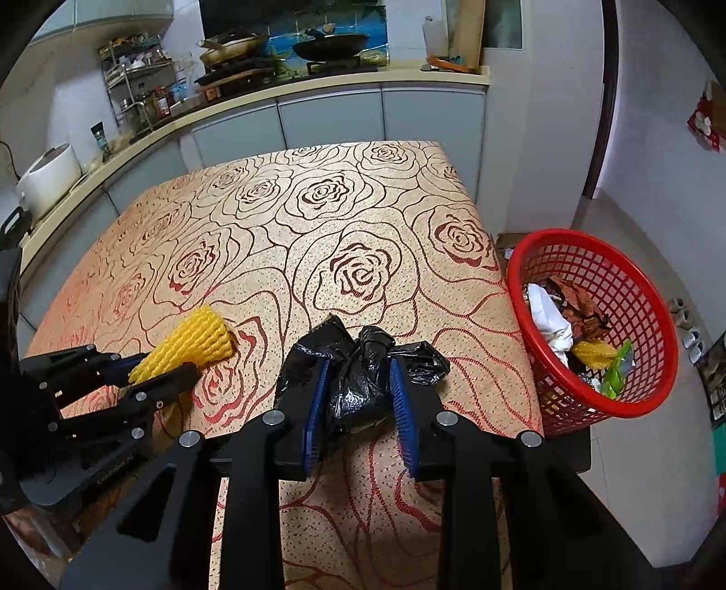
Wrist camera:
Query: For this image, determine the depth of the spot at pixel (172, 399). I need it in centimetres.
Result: 13.3 centimetres
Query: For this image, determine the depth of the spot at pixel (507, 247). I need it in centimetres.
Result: 92.6 centimetres
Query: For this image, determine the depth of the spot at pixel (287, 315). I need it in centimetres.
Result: 19.2 centimetres
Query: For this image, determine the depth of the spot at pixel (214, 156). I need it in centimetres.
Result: 89.3 centimetres
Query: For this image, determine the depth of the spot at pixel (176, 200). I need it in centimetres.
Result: 37.9 centimetres
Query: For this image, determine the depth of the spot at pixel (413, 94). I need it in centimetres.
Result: 76.1 centimetres
